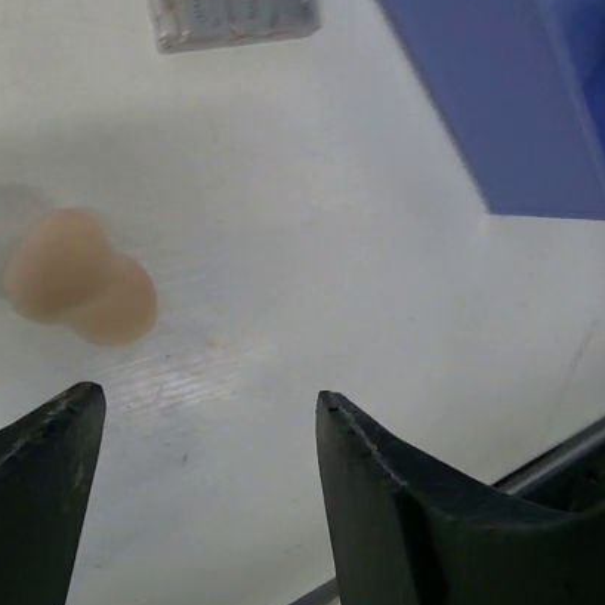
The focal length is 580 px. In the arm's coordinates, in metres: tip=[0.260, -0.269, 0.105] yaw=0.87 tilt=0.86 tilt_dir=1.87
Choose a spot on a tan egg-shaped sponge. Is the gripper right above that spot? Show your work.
Tan egg-shaped sponge: at (67, 275)
Going straight down, the gripper lands at: (103, 348)
Error right in the picture ≈ -0.017 m
Error up in the picture ≈ 0.028 m
Picture right, in the arm's axes = (cos(yaw), sin(yaw)) = (cos(0.87), sin(0.87)) = (0.645, 0.764)
Picture up, in the arm's axes = (-sin(yaw), cos(yaw)) = (-0.764, 0.645)
Move = error right × picture right + error up × picture up = -0.017 × (0.645, 0.764) + 0.028 × (-0.764, 0.645) = (-0.032, 0.005) m
Target = tip + move = (0.260, -0.269) + (-0.032, 0.005) = (0.228, -0.264) m
Distance to move = √((-0.032)² + 0.005²) = 0.032 m
Lined up (within 0.02 m)? 0.032 ≥ 0.02, so no
